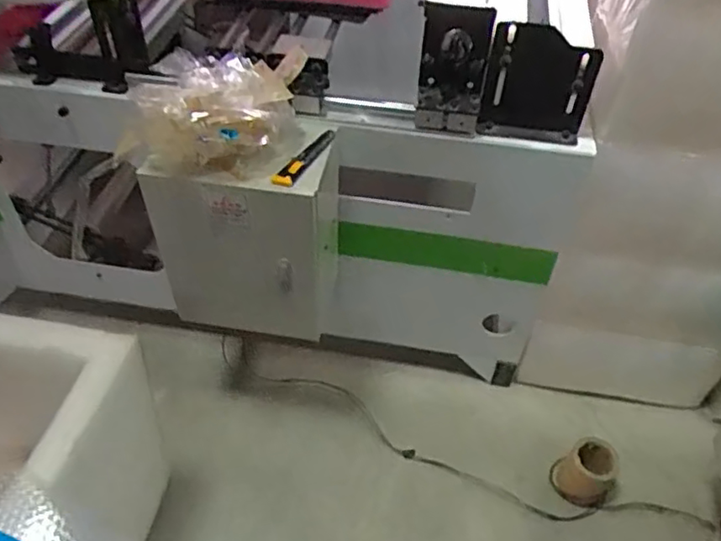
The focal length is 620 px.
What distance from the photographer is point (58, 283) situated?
1.62m

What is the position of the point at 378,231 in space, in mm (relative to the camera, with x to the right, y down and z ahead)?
(38, -83, 1319)

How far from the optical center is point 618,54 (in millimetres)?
1006

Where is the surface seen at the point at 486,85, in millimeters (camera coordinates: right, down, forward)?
(217, -318, 1069)

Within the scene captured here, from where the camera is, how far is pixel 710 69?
0.97 meters

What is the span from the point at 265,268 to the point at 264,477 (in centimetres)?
66.1

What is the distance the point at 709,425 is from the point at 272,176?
112.5 centimetres

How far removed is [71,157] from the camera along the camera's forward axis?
1.40m

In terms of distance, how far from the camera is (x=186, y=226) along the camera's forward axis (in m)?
1.14

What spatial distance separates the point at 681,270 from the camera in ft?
4.08

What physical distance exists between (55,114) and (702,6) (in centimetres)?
112.5

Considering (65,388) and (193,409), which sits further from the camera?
(193,409)

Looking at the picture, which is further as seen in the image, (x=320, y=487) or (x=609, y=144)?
(x=320, y=487)

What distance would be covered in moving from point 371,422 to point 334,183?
2.288 ft

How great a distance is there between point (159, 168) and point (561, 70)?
686 millimetres

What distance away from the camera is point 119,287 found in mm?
1598

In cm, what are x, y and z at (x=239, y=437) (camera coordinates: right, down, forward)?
(-30.8, 42.6, 159.0)

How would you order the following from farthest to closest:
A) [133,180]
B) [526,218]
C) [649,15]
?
[133,180], [526,218], [649,15]

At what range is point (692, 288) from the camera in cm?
127.1

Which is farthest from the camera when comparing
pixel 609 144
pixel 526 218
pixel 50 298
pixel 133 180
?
pixel 50 298

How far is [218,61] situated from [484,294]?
0.75m

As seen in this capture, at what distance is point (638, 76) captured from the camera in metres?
1.01

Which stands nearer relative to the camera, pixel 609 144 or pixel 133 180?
pixel 609 144
